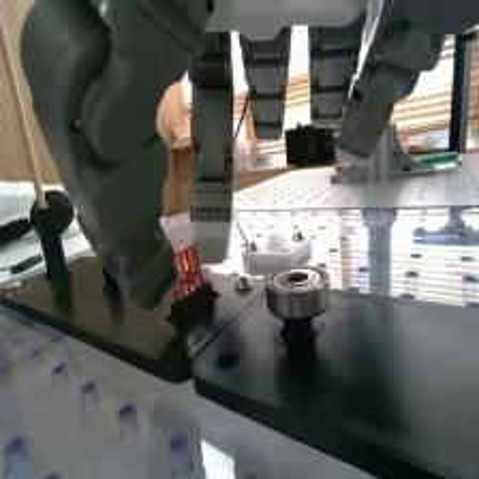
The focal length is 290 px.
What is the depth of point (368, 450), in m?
0.068
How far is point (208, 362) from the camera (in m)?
0.104
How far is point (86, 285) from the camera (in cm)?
19.7
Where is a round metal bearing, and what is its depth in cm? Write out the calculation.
Location: (302, 291)
Edge pixels: (268, 294), (328, 294)
Apparent span = 328 - 268 = 60 px
Actual span ~ 2.1 cm
Depth = focal length * actual span / apparent span = 290 * 2.1 / 60 = 10.2 cm
